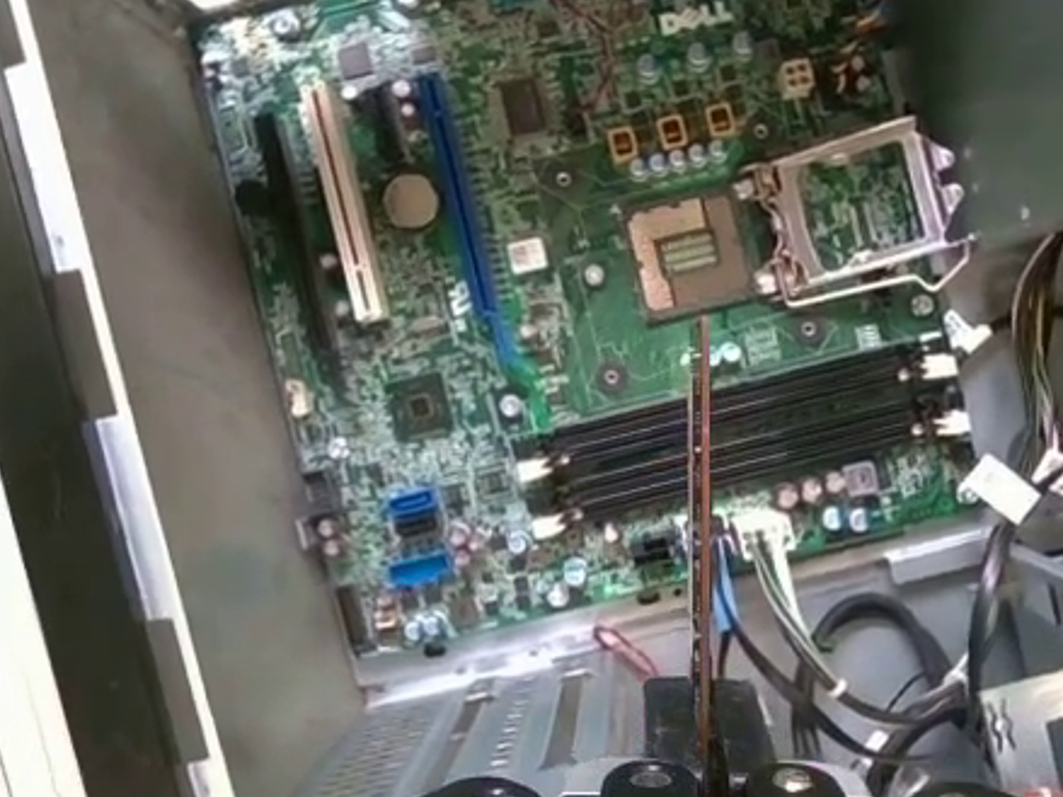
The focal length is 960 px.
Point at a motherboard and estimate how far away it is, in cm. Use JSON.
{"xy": [504, 173], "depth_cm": 35.3}
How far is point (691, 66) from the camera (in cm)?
35.0
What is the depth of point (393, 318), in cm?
35.5
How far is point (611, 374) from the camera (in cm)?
35.5
